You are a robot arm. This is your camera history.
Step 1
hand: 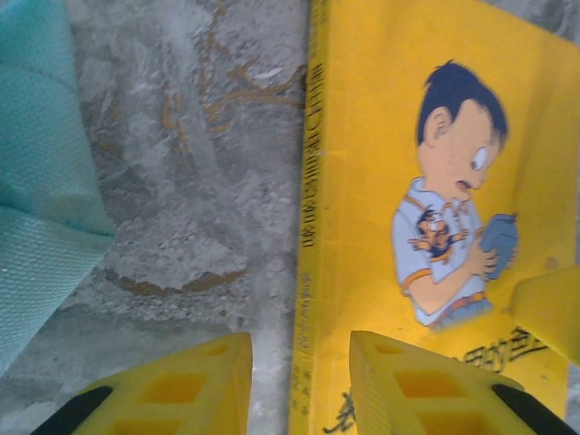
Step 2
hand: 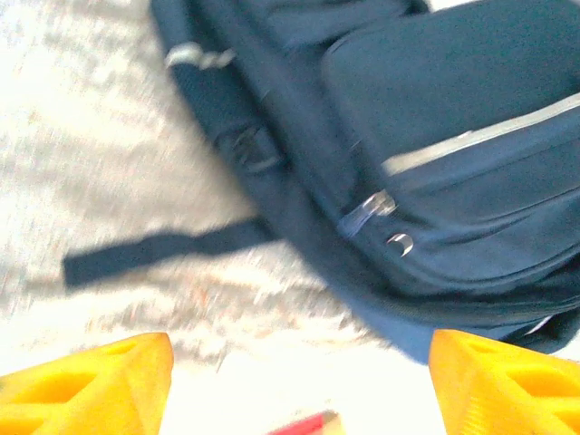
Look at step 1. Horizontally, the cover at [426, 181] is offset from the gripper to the right.
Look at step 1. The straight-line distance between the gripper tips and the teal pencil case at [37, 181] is 69 mm.
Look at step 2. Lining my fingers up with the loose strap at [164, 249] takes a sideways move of 96 mm left.
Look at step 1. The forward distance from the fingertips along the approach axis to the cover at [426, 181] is 54 mm.
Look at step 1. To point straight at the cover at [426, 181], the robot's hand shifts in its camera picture up.
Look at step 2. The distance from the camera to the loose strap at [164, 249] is 264 mm.
